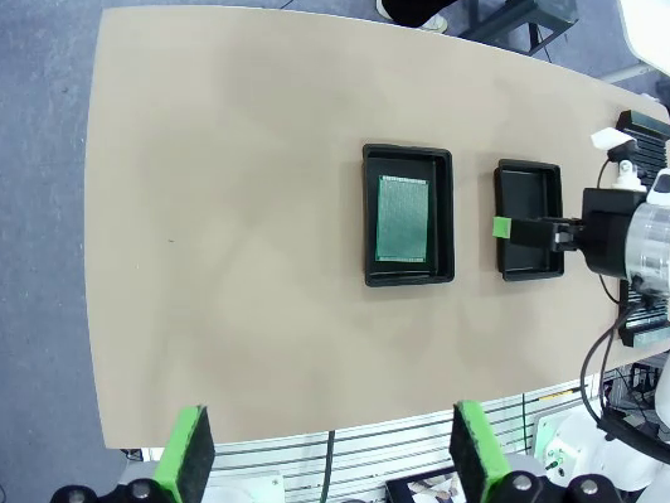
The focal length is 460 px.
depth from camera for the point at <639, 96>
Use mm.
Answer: around 824 mm
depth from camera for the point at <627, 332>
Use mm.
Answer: around 778 mm
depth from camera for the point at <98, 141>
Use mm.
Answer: around 510 mm
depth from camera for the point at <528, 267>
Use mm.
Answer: around 717 mm
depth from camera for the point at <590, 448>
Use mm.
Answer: around 823 mm
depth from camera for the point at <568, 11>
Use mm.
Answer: around 1369 mm
